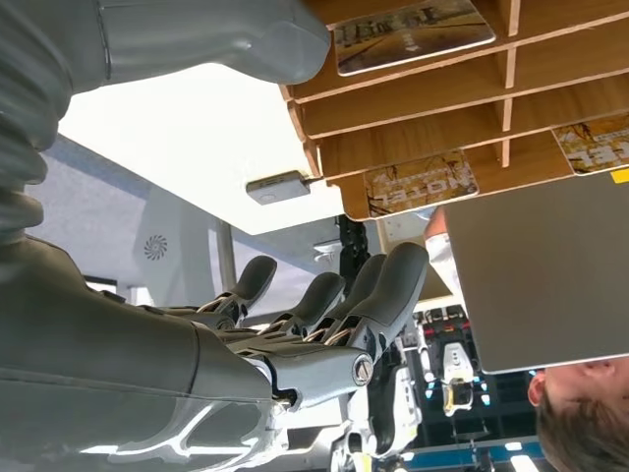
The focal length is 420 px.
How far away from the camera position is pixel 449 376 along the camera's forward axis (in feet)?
12.851

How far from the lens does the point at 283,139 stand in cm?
43.5

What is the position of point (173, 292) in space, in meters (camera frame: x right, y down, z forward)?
(-0.474, 0.191, 1.444)

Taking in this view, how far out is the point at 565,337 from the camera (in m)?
0.304

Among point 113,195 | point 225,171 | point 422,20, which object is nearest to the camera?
point 422,20

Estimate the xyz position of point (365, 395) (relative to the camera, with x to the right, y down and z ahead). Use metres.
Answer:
(0.232, 0.729, 1.911)

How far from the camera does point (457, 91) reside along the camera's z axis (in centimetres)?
20.5

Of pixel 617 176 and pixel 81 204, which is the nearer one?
pixel 617 176

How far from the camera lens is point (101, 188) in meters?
2.177

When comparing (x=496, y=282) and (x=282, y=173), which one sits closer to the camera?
(x=496, y=282)

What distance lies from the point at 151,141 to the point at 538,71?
1.079 feet

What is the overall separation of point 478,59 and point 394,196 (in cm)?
7.8

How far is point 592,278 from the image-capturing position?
317mm

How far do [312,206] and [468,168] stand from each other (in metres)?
0.415

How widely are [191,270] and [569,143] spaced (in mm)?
1410

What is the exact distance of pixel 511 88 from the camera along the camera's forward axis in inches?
7.86

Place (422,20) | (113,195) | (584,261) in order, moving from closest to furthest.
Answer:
(422,20) → (584,261) → (113,195)

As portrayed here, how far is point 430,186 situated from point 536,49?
82 millimetres

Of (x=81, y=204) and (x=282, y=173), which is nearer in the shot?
(x=282, y=173)

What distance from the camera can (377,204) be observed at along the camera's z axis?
22.0cm

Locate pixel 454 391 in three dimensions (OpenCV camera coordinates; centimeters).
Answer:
(130.7, 145.4, 386.9)

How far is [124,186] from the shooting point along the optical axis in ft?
7.186

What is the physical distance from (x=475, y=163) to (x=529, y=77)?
5.9 centimetres
